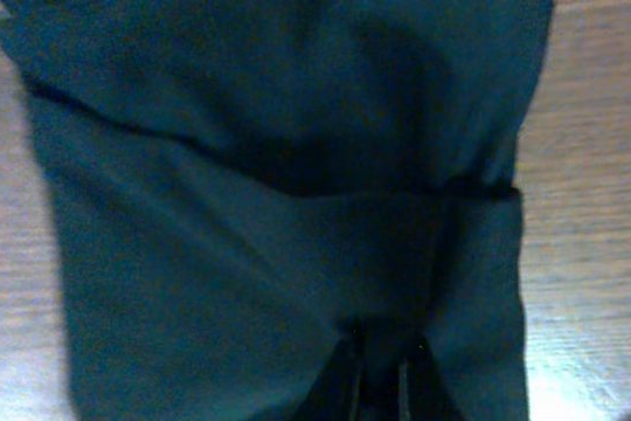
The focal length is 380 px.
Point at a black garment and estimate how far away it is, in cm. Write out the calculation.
Location: (254, 212)
Endpoints: (51, 210), (521, 210)
Span in pixels = 521 - 51 = 470 px
Real span ~ 16.7 cm
Depth = focal length * real span / span in pixels = 380 * 16.7 / 470 = 13.5 cm
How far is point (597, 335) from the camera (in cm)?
12.8
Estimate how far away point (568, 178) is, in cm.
12.8
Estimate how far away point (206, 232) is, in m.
0.132
